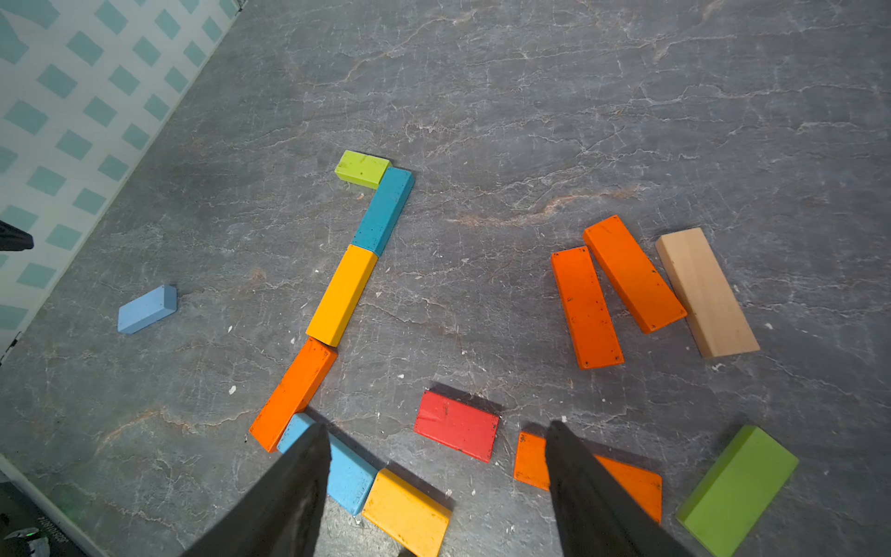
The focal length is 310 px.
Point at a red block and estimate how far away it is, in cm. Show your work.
Position in the image: (450, 422)
Endpoints: (418, 412), (494, 440)
Span in pixels = √((494 − 418)² + (440 − 412)²) = 81 px
Real span ≈ 6.0 cm
Depth = focal length × real span ÷ span in pixels = 310 × 6.0 ÷ 81 = 23.0 cm
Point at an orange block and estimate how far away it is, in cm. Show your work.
Position in the image: (313, 360)
Endpoints: (278, 385), (307, 404)
Span in pixels = √((307 − 278)² + (404 − 385)²) = 35 px
Real span ≈ 3.2 cm
Depth = focal length × real span ÷ span in pixels = 310 × 3.2 ÷ 35 = 28.3 cm
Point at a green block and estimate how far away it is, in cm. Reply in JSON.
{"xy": [725, 505], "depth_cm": 19.0}
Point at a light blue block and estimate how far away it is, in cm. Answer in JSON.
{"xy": [153, 306], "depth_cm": 34.6}
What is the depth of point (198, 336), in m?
0.337
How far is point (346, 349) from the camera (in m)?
0.294
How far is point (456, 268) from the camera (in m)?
0.297
